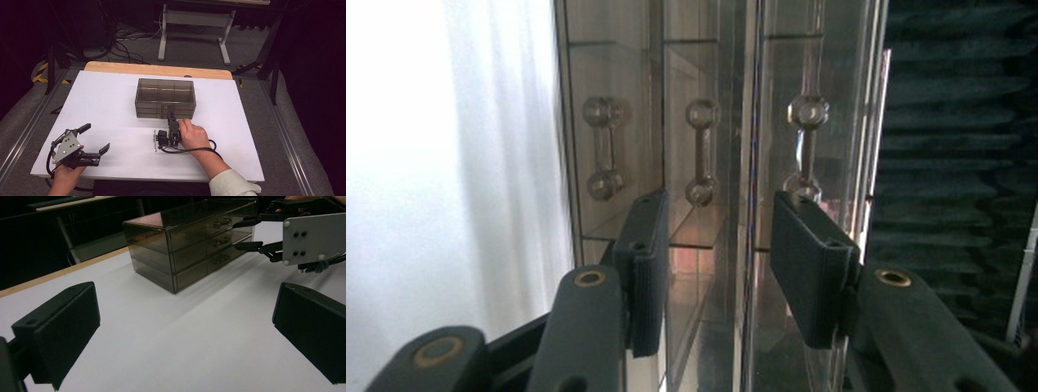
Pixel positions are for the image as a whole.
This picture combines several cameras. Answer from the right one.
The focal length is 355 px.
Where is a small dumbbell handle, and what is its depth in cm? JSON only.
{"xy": [701, 151], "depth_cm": 12.0}
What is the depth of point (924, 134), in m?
1.685
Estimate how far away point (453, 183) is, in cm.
8.4
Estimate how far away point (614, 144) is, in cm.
12.5
